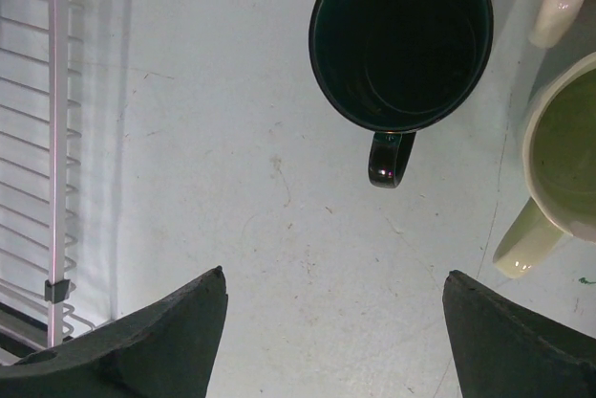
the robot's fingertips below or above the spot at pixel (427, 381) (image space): above
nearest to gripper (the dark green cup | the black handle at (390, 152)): black handle
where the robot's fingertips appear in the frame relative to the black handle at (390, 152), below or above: below
